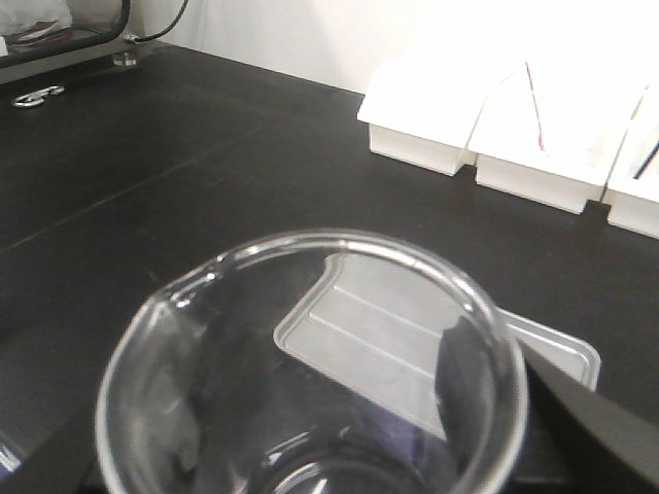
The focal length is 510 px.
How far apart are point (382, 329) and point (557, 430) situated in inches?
1.89

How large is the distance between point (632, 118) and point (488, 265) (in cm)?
25.1

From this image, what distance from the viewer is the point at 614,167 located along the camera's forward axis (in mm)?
564

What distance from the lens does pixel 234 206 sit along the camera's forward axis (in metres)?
0.600

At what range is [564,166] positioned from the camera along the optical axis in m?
0.581

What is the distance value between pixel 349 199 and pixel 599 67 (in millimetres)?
413

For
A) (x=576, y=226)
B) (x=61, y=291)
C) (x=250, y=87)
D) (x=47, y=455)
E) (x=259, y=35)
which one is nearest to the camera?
(x=47, y=455)

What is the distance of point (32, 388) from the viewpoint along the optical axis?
1.259 feet

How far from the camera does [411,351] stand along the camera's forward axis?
0.390ft

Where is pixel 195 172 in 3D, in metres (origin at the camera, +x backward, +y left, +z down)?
(-0.668, 0.175, -0.078)

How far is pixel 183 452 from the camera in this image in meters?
0.097

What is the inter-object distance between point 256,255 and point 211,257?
418mm

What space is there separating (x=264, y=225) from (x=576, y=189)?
364mm

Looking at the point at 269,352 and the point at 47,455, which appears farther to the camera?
the point at 269,352

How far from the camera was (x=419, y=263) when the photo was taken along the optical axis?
10.5cm

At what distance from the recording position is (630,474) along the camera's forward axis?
0.208 ft

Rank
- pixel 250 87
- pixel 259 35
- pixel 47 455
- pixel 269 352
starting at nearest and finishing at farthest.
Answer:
pixel 47 455
pixel 269 352
pixel 250 87
pixel 259 35

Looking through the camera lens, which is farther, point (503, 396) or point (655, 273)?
point (655, 273)

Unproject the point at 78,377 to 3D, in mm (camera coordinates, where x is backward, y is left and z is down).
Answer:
(-394, 192, 112)

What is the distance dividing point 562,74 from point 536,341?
47.3cm

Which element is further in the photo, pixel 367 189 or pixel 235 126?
pixel 235 126

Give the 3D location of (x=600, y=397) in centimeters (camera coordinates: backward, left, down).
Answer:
(-8.5, -4.5, 2.8)

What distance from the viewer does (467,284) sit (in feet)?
0.340
